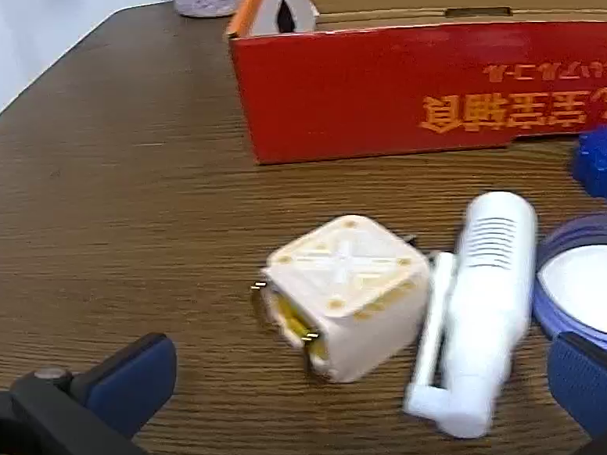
If the white spray bottle @ column 484, row 298 is struck on the side facing away from the cream cube @ column 343, row 290, which way does it get knocked from the camera's view, right or left?
Left.

If the goal is to get the open red cardboard box @ column 515, row 94 farther from the photo's vertical midline, should I tap its right or left side?
Left.

From the camera's view, which of left or right makes the statement 'the white spray bottle @ column 484, row 298 lies to the ___ of the cream cube @ column 343, row 290' untrue?
Left.

